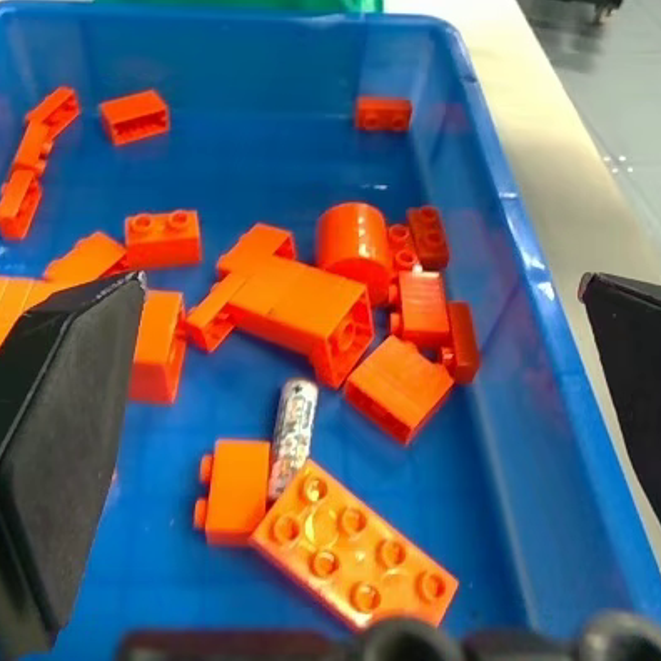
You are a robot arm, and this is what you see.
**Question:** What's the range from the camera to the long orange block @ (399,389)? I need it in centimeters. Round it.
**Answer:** 23 cm

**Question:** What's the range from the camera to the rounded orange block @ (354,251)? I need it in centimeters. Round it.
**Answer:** 25 cm

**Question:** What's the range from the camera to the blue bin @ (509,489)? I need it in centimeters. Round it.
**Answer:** 21 cm

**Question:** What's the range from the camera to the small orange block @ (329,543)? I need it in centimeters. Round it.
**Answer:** 19 cm

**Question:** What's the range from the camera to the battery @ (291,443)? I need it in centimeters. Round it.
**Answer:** 22 cm

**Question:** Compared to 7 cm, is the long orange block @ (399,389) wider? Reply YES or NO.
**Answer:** NO

